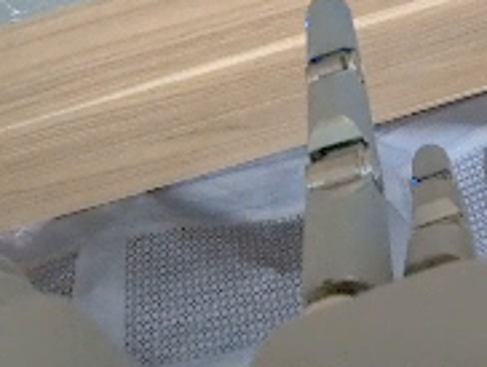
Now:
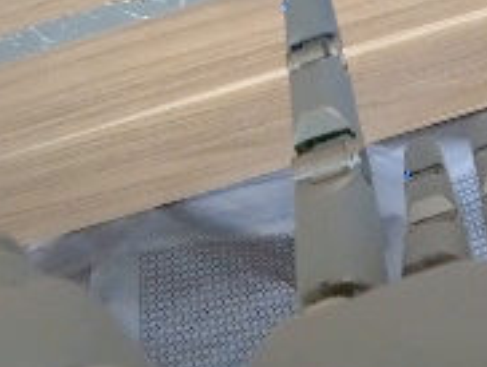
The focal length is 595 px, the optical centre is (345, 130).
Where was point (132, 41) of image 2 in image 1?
[106, 14]
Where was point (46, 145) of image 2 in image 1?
[26, 125]
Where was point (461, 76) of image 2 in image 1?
[451, 58]
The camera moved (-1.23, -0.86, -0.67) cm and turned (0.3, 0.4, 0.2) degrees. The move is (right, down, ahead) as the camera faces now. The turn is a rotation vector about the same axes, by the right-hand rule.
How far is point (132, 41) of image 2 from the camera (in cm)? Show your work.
Match in image 1: (106, 14)
Lens distortion: small, but non-square pixels can throw off triangulation
Depth ≈ 28.6 cm
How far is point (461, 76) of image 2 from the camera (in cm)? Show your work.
Match in image 1: (451, 58)
Lens distortion: small, but non-square pixels can throw off triangulation
Depth ≈ 43.8 cm
